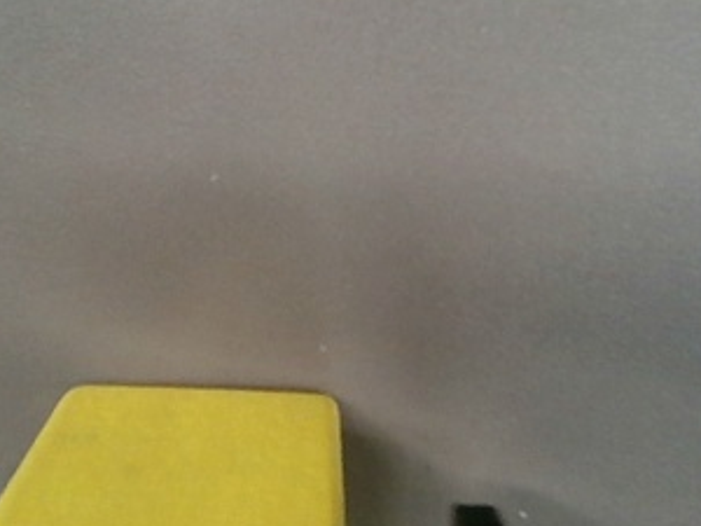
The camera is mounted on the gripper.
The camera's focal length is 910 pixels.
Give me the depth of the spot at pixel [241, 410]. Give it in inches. The depth is 6.2 inches.
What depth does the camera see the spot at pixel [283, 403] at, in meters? It's roughly 0.160 meters from the lens.
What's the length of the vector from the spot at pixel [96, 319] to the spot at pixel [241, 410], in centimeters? My estimate is 3.1 centimeters.
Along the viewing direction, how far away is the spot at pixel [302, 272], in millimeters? It's 157 millimeters away.
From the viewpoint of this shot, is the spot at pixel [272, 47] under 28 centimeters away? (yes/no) Yes
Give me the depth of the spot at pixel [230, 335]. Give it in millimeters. Depth: 161 millimeters.
